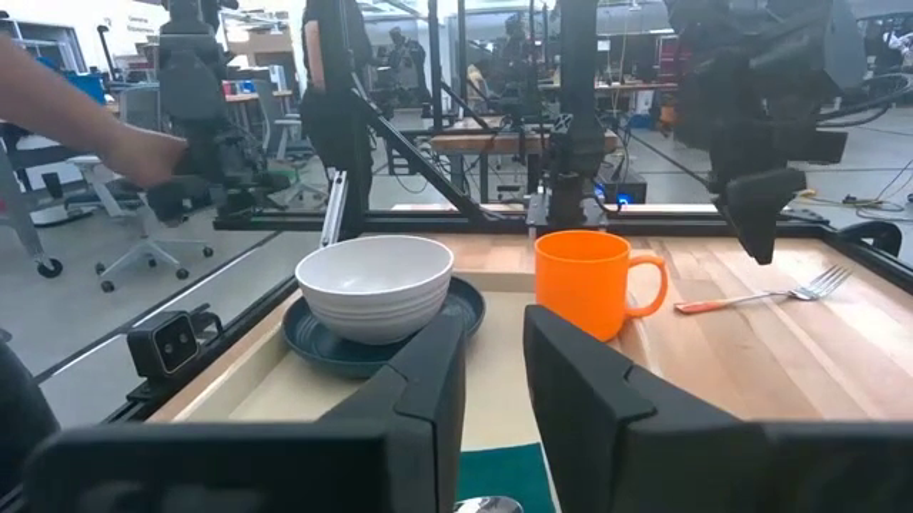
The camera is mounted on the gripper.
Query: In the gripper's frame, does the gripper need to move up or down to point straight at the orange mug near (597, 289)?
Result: In the gripper frame, pointing straight at the orange mug near (597, 289) requires the gripper to move down.
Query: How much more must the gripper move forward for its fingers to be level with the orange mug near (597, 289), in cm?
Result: 27.2 centimeters forward.
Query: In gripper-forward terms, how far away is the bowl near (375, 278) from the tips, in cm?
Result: The bowl near (375, 278) is 36.7 centimeters ahead.
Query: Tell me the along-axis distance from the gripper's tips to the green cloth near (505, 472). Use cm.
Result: Around 12.7 centimeters to go.
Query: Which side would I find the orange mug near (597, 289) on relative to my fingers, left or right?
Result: Right.
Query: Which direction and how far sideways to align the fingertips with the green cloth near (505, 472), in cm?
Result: Roughly 1.9 centimeters to the right for the green cloth near (505, 472).
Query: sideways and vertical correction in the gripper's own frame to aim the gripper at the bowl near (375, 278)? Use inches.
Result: The in-plane displacement from the gripper axis to the bowl near (375, 278) amounts to 4.0 inches to the left and 5.7 inches down.
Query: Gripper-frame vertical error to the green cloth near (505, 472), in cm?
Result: The up/down move of the end effector in its own frame that lines it up with the green cloth near (505, 472) is 17.6 centimeters down.
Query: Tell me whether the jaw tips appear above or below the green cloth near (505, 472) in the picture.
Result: The jaw tips appear above the green cloth near (505, 472) in the picture.
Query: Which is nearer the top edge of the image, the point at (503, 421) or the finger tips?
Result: The finger tips are nearer the top of the image than the point at (503, 421).
